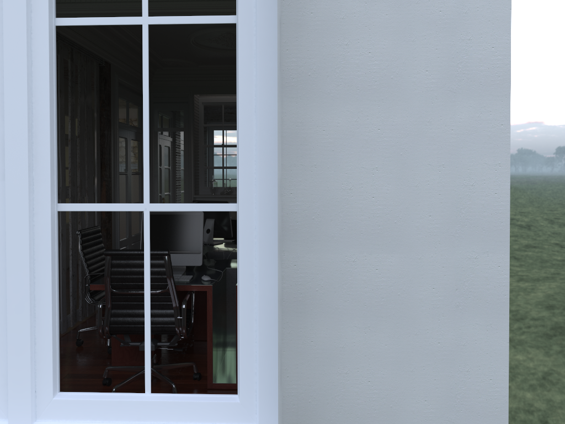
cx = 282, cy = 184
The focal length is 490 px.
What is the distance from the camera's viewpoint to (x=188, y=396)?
4.72 ft

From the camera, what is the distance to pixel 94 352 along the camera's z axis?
13.6 ft

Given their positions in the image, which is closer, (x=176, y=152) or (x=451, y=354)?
(x=451, y=354)

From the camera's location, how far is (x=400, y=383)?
152 cm

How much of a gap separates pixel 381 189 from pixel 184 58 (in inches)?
209

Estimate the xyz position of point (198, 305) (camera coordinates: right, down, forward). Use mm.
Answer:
(-761, 1092, 4417)

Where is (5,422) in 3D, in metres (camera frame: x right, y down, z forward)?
(-0.82, 0.70, 1.44)

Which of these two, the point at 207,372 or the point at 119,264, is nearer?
the point at 119,264

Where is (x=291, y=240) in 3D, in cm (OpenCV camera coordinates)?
(3, 18, 152)

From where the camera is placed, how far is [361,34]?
1504mm

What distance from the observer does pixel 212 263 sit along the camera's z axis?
4.23 meters

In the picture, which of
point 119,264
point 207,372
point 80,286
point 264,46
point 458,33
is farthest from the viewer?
point 80,286

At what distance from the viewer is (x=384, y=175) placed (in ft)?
4.95

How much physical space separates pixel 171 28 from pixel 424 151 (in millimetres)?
4131

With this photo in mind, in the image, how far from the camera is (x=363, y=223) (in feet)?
4.97

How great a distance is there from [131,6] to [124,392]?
9.35 ft

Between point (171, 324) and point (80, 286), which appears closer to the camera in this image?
point (171, 324)

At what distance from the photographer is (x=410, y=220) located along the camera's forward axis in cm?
151

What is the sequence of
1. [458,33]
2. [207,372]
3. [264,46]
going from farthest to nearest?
1. [207,372]
2. [458,33]
3. [264,46]

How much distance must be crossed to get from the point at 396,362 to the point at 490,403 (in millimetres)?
312

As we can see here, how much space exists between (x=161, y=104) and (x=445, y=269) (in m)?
6.16

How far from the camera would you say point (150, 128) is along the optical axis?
23.2ft

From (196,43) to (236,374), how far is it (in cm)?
369
